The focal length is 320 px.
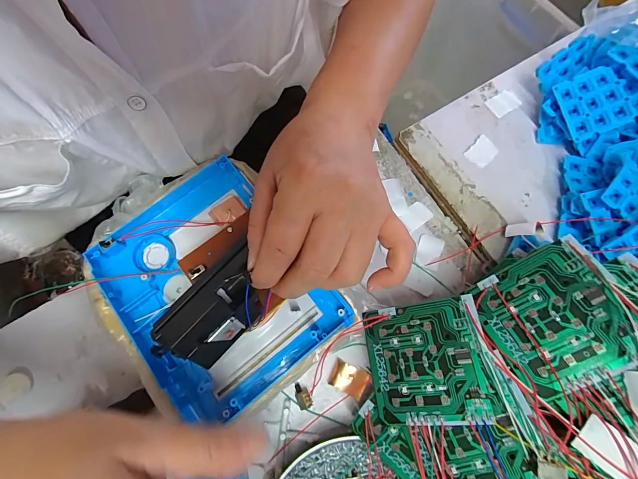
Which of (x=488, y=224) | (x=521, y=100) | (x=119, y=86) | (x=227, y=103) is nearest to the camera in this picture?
(x=119, y=86)

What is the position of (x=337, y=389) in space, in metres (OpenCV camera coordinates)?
(0.014, 0.118, 0.252)

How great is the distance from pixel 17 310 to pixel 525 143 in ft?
3.715

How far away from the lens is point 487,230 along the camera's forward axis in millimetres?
272

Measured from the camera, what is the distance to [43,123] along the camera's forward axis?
173 mm

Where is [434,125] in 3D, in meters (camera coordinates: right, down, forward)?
(0.106, -0.105, 0.294)

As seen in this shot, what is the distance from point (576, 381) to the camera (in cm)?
18.1

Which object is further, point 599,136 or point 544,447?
point 599,136

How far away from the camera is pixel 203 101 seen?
229 millimetres

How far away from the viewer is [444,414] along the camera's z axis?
0.195 m

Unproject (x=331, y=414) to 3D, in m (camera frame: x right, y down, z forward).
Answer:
(0.009, 0.135, 0.248)

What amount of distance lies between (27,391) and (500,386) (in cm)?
34.2

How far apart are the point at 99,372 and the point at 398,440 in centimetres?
23.7

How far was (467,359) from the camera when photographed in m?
0.197

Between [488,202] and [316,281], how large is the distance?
18.7 cm

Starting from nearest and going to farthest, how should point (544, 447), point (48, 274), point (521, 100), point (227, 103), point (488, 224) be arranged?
point (544, 447) → point (227, 103) → point (488, 224) → point (521, 100) → point (48, 274)

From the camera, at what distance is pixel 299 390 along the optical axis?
250 millimetres

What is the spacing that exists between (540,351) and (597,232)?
0.398 feet

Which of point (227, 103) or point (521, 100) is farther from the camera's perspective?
point (521, 100)

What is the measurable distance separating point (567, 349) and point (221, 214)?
9.67 inches

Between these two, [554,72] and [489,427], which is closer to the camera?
[489,427]

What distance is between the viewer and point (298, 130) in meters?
0.186

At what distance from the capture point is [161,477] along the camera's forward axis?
5.23 inches
